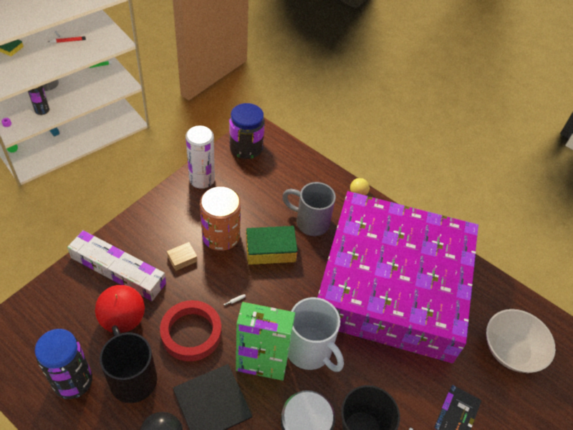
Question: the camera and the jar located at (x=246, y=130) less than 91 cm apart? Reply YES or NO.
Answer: NO.

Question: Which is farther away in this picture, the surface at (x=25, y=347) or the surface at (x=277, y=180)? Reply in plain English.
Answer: The surface at (x=277, y=180) lies farther out.

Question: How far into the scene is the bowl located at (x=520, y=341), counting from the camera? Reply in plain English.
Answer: It's roughly 112.2 cm from the lens.

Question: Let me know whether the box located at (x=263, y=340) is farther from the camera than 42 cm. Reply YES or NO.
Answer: YES.

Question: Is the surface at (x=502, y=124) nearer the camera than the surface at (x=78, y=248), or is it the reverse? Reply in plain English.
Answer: The surface at (x=78, y=248) is in front.

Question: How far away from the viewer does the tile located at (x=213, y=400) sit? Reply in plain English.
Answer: It's about 101.3 cm away.

